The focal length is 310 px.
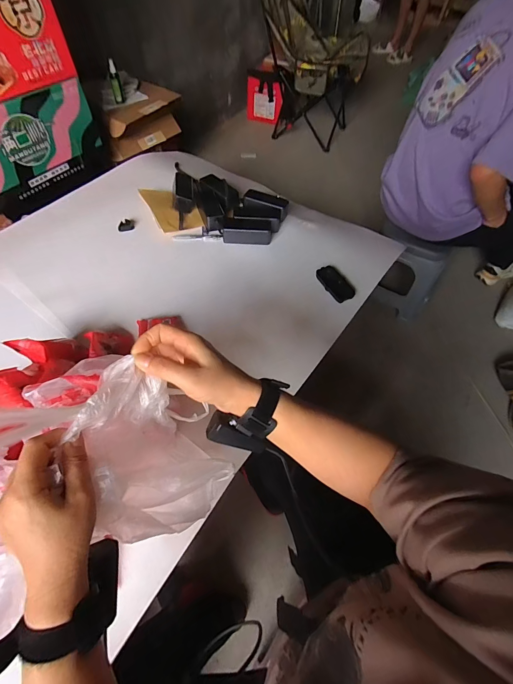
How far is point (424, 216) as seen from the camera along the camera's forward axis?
1011 millimetres

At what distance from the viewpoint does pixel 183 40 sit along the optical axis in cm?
163.1

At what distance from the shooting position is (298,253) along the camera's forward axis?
0.842 metres

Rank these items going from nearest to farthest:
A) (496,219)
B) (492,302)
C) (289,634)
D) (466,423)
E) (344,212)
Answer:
1. (289,634)
2. (496,219)
3. (466,423)
4. (492,302)
5. (344,212)

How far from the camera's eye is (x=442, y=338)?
50.55 inches

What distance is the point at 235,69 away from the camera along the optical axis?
6.581ft

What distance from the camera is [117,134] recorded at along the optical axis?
4.060 feet

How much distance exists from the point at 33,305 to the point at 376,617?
830mm

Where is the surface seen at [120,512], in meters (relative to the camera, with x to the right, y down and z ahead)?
(-0.134, 0.169, 0.311)

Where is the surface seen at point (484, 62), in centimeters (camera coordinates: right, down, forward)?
(54.3, -66.6, 75.0)

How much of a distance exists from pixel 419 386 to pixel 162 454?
1125mm

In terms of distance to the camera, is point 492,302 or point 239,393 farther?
point 492,302

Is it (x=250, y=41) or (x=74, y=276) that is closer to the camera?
(x=74, y=276)

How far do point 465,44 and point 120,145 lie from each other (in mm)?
1225

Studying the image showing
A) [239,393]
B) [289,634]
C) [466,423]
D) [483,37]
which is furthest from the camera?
[466,423]

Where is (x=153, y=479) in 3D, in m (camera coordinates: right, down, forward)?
(-0.112, 0.149, 0.343)

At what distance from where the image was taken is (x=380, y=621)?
238mm

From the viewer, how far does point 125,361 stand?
0.326 m

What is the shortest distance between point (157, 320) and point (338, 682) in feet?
2.002

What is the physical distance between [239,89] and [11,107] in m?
1.655

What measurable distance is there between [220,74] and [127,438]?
2.359 metres

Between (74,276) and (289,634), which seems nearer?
(289,634)

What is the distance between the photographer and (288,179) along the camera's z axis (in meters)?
2.027
